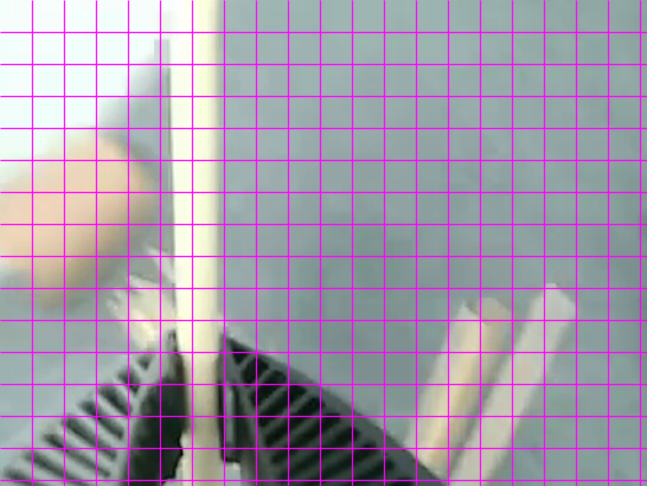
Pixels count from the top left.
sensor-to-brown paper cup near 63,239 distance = 40 cm
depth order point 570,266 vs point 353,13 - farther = point 353,13
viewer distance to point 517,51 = 41 cm
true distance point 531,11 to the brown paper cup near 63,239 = 26 cm
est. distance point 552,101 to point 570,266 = 8 cm
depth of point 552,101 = 40 cm
